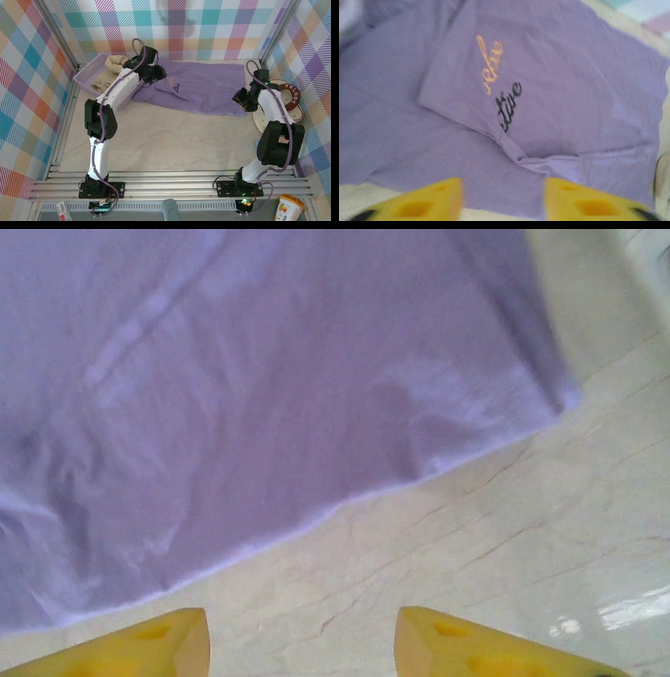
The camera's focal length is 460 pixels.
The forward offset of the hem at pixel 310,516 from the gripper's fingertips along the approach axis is 11.3 cm.
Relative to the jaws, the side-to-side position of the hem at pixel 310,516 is 0.6 cm to the right.
